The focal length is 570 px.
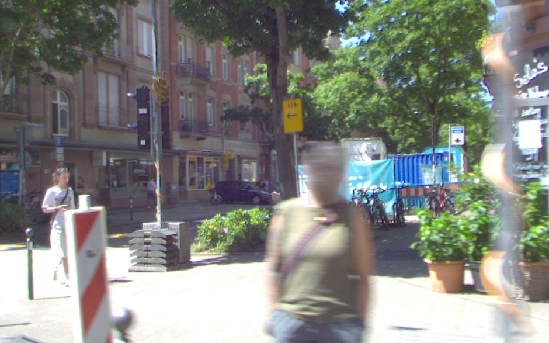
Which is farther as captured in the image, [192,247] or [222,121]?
[222,121]

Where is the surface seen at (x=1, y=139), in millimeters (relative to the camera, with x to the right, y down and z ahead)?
(-10833, -1233, 22196)

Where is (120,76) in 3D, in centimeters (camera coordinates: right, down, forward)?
(-861, -507, 3142)

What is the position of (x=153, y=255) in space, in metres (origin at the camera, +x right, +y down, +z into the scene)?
(-2.17, 1.44, 10.08)

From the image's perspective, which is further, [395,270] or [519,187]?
[395,270]

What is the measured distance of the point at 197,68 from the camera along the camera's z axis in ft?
128

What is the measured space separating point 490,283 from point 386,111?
28.7 metres

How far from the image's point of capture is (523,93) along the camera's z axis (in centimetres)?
698

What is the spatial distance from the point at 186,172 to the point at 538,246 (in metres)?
34.2

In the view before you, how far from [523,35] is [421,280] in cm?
304

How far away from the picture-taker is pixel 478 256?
650 cm

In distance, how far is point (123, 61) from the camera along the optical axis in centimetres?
3076

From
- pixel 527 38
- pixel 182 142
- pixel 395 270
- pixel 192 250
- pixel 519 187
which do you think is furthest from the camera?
pixel 182 142

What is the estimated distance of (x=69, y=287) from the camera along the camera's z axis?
27.8 ft

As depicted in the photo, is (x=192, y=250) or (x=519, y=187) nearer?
(x=519, y=187)

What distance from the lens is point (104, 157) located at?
29.0 metres

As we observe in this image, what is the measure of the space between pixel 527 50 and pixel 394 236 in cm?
729

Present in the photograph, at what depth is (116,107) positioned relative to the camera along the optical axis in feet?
102

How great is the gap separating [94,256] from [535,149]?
498 centimetres

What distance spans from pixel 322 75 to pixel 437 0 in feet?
160

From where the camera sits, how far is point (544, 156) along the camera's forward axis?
21.4 ft

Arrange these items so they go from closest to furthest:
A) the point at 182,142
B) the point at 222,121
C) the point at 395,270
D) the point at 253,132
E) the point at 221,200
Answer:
the point at 395,270 → the point at 221,200 → the point at 182,142 → the point at 222,121 → the point at 253,132

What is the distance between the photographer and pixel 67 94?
91.1 ft
